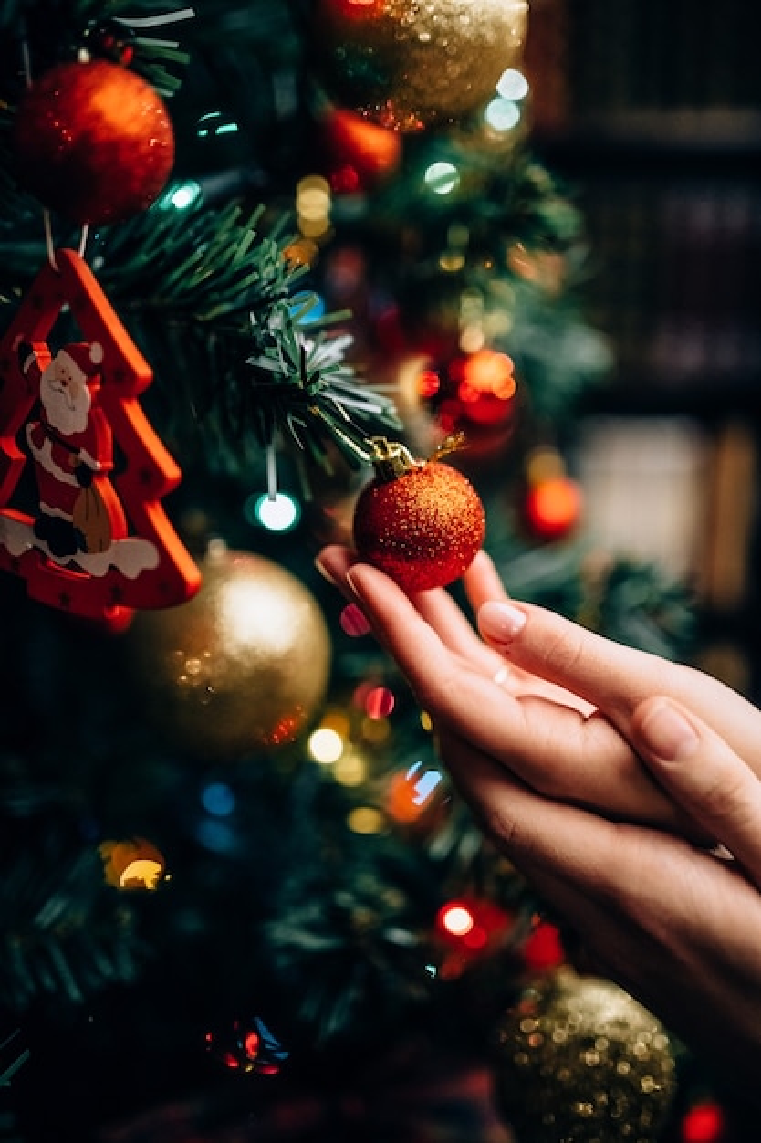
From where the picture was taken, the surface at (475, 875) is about 505 mm away.
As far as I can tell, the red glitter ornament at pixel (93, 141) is 342 mm from the camera.
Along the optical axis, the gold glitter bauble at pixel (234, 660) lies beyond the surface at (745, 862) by 77 mm.
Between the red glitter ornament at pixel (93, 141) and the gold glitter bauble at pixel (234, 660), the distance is 157 mm.
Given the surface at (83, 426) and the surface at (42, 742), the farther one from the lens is the surface at (42, 742).
